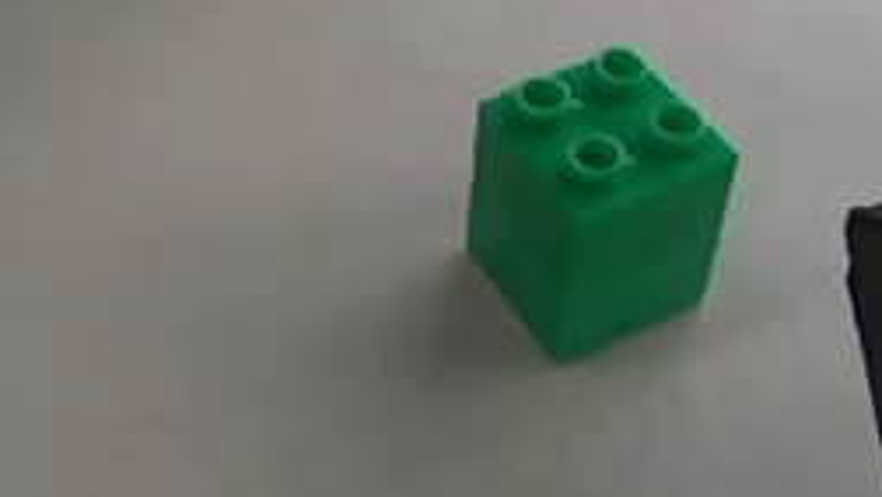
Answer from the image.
Prompt: Any idea how wide the half-hidden green cube at pixel (600, 169) is? A rough figure will do.
Response: Maybe 2 inches.

Prompt: Where along the depth axis is the half-hidden green cube at pixel (600, 169), counting from the camera? A rough figure will do.
Response: Maybe 8 inches.

